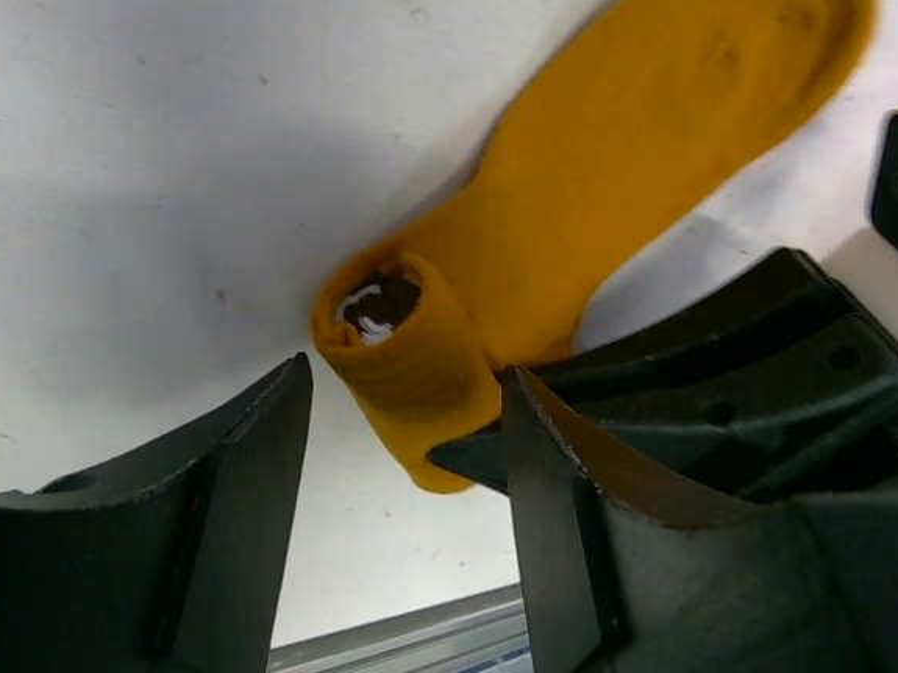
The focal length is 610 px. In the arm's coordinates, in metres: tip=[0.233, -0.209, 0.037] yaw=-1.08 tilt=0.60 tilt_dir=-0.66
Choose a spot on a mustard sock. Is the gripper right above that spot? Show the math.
Mustard sock: at (725, 49)
Where the gripper would land: (388, 353)
Offset right in the picture ≈ 0.117 m
Offset up in the picture ≈ 0.058 m
Picture right, in the arm's axes = (cos(yaw), sin(yaw)) = (cos(-1.08), sin(-1.08)) = (0.471, -0.882)
Picture up, in the arm's axes = (-sin(yaw), cos(yaw)) = (0.882, 0.471)
Move = offset right * picture right + offset up * picture up = 0.117 * (0.471, -0.882) + 0.058 * (0.882, 0.471) = (0.106, -0.076) m
New position = tip + move = (0.233, -0.209) + (0.106, -0.076) = (0.339, -0.285) m
Distance to move = sqrt(0.106^2 + (-0.076)^2) = 0.130 m
Lined up (within 0.02 m)? 0.130 >= 0.02, so no
